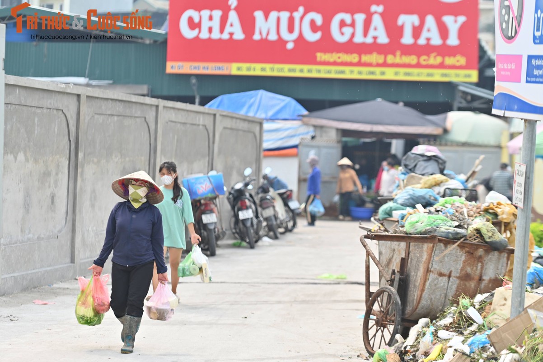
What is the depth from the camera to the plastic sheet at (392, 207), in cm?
1831.2
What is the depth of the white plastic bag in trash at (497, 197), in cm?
1767.2
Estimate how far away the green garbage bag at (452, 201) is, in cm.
1701.6
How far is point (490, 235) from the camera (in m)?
13.266
